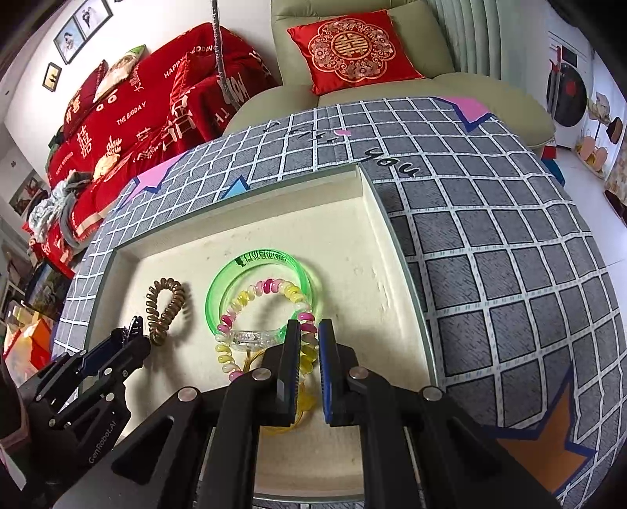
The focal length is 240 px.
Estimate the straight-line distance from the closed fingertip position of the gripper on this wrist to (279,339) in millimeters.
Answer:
18

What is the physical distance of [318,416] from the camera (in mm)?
120

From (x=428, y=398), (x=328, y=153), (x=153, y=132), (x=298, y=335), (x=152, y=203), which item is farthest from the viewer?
(x=153, y=132)

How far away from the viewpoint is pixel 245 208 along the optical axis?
0.20 meters

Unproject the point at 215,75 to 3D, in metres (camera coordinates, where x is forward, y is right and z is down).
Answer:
(0.697, -0.374, -0.785)

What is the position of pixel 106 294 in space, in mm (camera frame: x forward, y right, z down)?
(201, -226, 30)

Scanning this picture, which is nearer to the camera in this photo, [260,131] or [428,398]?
[428,398]

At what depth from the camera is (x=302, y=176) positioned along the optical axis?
7.17 inches

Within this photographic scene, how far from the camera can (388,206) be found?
0.19 m

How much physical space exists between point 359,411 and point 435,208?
0.17 metres

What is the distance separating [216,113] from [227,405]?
859 millimetres

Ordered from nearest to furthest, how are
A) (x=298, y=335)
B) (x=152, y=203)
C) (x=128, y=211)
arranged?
(x=298, y=335) → (x=152, y=203) → (x=128, y=211)

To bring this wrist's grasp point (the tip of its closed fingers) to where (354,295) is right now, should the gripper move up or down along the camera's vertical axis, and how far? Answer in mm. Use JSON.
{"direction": "up", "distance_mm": 19}

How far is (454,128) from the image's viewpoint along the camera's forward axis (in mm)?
233

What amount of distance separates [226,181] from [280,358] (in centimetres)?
25.5

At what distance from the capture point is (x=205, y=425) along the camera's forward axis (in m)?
0.06

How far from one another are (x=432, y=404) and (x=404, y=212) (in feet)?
0.50

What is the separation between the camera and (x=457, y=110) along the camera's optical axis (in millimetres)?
257

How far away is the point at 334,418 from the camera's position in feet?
0.21

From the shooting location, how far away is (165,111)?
1.04 m

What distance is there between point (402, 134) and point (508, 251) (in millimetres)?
185

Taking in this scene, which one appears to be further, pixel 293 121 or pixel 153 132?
pixel 153 132

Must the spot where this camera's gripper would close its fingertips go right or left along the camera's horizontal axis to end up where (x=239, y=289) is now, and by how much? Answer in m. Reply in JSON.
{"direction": "left", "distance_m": 0.052}

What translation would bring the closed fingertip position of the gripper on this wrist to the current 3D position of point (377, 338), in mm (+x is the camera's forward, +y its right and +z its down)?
(7, 41, 6)

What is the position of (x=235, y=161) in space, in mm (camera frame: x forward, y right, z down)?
(297, -97, -146)

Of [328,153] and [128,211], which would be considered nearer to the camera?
[328,153]

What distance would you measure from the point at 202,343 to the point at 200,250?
94 millimetres
